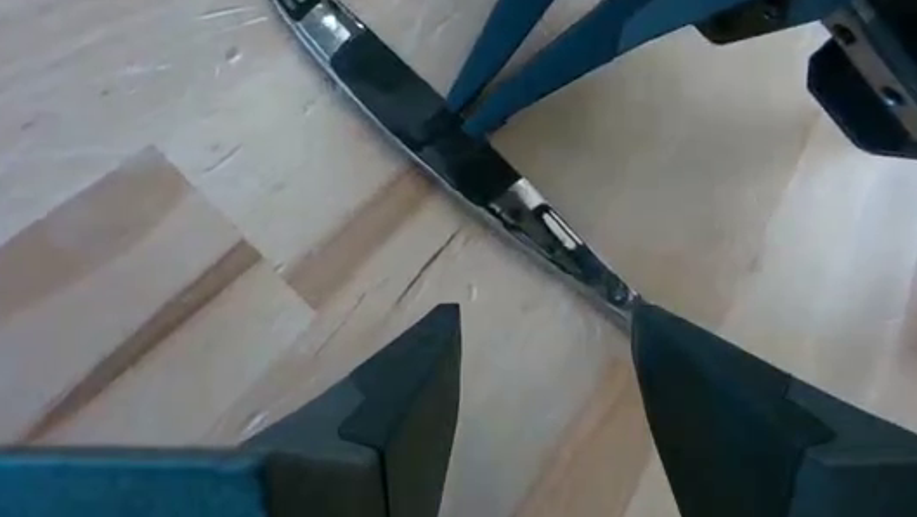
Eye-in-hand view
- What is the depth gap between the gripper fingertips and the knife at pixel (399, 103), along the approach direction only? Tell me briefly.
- 31 millimeters forward.
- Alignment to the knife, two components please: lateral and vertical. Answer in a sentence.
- The offset is 32 millimeters left and 39 millimeters up.
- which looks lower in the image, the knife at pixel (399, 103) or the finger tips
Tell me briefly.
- The finger tips are lower in the image.
